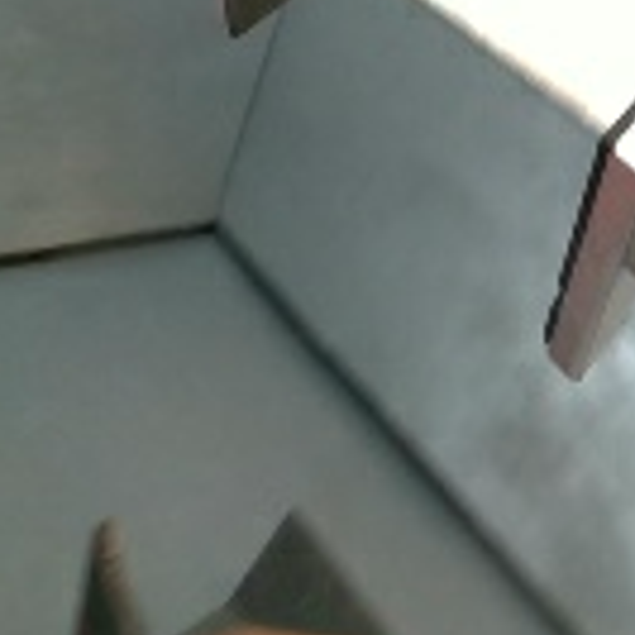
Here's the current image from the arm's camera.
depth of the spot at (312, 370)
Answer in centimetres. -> Close to 46.1 centimetres.
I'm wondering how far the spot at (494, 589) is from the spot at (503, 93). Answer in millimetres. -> That's roughly 249 millimetres.
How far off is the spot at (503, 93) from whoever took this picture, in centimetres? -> 49.8 centimetres from the camera.
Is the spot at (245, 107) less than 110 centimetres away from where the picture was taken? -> Yes.
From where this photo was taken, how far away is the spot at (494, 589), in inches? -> Its depth is about 15.2 inches.
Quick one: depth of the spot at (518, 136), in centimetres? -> Estimated at 48.3 centimetres.
